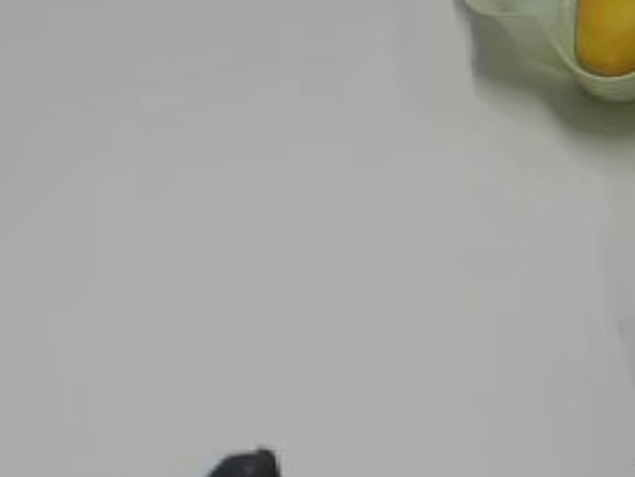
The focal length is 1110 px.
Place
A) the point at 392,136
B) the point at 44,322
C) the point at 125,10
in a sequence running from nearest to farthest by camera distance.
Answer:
1. the point at 44,322
2. the point at 392,136
3. the point at 125,10

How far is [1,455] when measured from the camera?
1.379 ft

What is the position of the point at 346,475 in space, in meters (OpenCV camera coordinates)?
(0.011, 0.085, 0.399)

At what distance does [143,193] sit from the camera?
510 millimetres

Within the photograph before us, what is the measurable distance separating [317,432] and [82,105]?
0.754 ft

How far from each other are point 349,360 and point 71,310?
0.385 ft

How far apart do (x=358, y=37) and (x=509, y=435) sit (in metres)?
0.255

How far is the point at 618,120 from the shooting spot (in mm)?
519

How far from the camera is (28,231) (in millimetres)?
500

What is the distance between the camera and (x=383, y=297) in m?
0.456

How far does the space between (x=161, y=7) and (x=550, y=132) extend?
0.227 m

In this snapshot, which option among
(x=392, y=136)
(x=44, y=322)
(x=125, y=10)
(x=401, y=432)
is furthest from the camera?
(x=125, y=10)

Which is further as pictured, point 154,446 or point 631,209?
point 631,209

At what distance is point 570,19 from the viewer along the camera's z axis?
56.8 cm

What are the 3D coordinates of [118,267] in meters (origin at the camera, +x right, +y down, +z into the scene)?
(-0.083, 0.012, 0.480)

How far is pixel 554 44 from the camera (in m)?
0.503

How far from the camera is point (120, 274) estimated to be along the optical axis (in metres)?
0.478

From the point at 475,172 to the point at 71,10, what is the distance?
0.823ft

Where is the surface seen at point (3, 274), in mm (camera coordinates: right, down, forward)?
(-131, 15, 484)

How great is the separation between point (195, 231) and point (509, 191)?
0.458 ft

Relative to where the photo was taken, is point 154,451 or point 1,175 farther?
point 1,175

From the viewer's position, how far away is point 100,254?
19.18 inches
